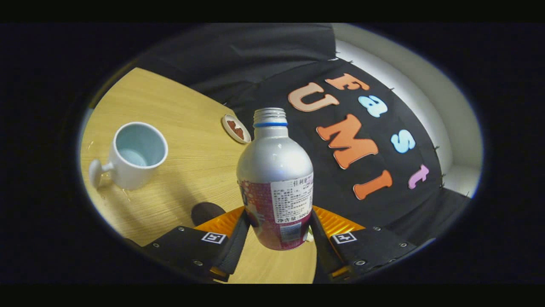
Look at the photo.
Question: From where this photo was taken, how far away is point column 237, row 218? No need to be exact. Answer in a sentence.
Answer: In this image, the depth of point column 237, row 218 is roughly 11 centimeters.

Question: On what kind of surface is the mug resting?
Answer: The mug is resting on a light-coloured wooden surface.

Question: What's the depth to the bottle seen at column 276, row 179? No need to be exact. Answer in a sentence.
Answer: Relative to the camera, the bottle seen at column 276, row 179 sits at a depth of 9 centimeters.

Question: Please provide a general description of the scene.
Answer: A wide-angle view shows a silver bottle with a printed label positioned between two gripper fingers. A pale mug stands on a wooden surface to the left, and colourful letters spelling "Fast UMI" lie on black fabric to the right.

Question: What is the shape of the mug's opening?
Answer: Round.

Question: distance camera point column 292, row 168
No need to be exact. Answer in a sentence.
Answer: Relative to the camera, point column 292, row 168 sits at a depth of 10 centimeters.

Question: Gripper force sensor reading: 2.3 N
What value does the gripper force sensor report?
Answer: The gripper force sensor reports 2.3 N.

